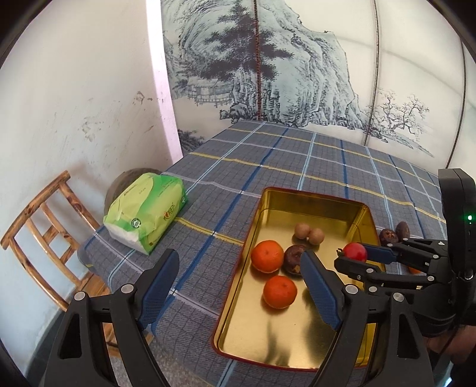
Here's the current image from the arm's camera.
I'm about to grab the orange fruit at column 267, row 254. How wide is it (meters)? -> My estimate is 0.039 m.
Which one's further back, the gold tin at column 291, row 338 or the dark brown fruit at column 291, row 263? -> The dark brown fruit is the more distant one.
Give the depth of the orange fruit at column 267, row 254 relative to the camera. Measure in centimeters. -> 20.6 cm.
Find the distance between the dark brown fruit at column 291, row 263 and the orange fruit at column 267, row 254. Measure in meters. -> It's about 0.035 m.
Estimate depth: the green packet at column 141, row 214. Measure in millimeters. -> It's 241 mm away.
